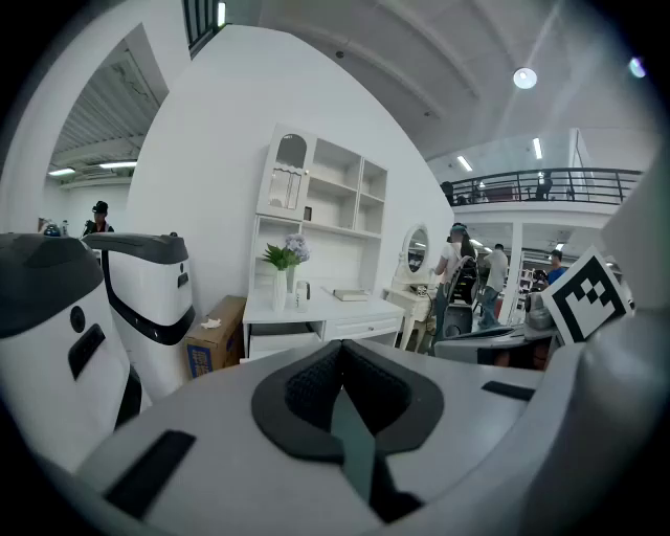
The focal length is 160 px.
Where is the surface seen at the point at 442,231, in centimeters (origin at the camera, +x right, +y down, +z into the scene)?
(165.9, -54.7, 218.6)

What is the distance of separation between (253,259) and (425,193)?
219.4 cm

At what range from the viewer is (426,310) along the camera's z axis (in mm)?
1439

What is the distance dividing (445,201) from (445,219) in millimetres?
294

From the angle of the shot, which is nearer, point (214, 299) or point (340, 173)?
point (214, 299)

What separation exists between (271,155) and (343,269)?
106.2cm

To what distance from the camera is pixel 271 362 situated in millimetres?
74

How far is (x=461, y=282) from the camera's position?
1.254 meters

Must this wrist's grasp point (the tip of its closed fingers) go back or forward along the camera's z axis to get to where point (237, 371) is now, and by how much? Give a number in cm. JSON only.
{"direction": "back", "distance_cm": 4.6}

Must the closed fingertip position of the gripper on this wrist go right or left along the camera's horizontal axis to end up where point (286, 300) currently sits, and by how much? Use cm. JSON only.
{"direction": "left", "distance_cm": 30.6}

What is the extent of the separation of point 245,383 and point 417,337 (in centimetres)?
200.5

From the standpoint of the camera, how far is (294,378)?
0.206ft

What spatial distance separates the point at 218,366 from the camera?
20.01 inches

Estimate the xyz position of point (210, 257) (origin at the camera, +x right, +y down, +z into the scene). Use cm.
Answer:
(-89.5, -6.9, 95.3)

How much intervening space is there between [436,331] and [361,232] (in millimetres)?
1239

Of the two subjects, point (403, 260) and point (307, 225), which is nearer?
point (307, 225)

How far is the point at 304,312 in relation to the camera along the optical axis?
783 millimetres

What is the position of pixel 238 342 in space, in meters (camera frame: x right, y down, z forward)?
(-0.559, 0.434, 0.763)

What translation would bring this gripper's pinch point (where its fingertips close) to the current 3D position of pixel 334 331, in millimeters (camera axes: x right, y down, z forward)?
(-19, 289, 688)

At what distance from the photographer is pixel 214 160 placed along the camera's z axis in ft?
2.786

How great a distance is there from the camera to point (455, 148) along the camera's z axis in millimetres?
3218

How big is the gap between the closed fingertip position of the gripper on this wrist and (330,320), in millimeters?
705

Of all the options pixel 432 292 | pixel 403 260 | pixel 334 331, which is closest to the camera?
pixel 334 331

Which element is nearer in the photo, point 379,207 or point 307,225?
point 307,225

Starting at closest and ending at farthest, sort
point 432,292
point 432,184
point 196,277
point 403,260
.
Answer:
point 196,277 < point 432,292 < point 403,260 < point 432,184

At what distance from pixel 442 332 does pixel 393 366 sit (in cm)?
167.4

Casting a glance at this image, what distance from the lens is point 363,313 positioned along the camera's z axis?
0.885 metres
